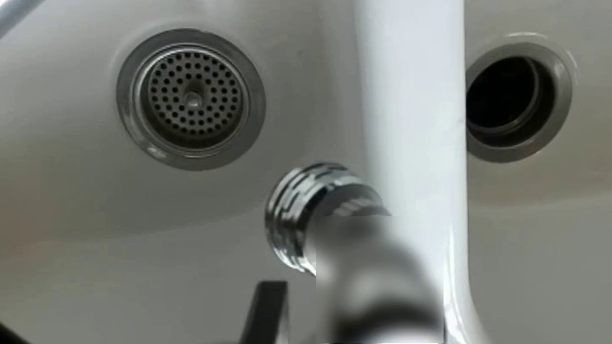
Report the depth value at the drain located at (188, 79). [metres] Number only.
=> 0.502
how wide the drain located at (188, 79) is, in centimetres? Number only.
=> 11.5
